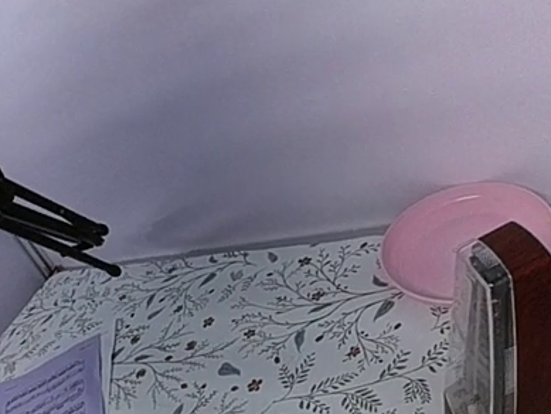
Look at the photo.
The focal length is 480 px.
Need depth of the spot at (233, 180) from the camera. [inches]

27.0 in.

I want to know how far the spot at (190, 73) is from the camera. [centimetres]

60.8 cm.

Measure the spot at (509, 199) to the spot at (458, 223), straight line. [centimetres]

6.8 cm.

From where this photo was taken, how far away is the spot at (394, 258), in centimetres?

52.9 cm.

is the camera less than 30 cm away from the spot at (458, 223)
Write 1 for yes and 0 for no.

0

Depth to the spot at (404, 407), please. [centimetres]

38.1 cm.

